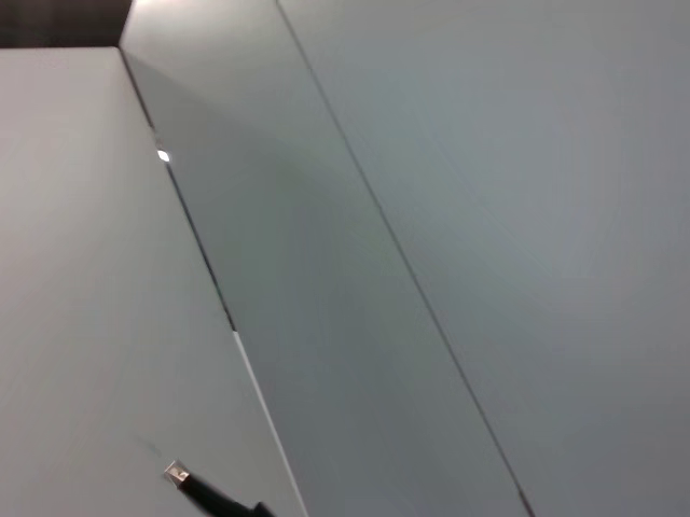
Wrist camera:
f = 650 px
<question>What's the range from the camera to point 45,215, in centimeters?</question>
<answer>94.2</answer>
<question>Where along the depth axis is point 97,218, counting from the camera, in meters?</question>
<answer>0.975</answer>
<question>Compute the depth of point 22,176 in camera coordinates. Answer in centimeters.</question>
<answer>95.2</answer>
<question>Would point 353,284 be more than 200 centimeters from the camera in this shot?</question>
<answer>no</answer>
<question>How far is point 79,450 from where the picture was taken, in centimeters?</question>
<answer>83.2</answer>
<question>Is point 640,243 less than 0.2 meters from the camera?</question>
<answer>no</answer>
